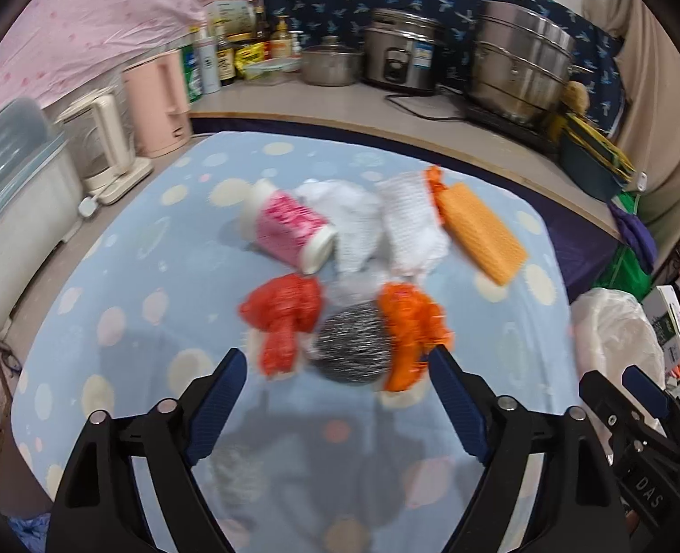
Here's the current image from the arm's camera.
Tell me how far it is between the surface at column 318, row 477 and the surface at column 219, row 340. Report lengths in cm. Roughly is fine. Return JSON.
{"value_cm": 15}
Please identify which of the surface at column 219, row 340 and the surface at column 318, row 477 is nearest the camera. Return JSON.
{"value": "surface at column 318, row 477"}
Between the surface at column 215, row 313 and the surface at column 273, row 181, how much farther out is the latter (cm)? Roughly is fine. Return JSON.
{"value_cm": 13}
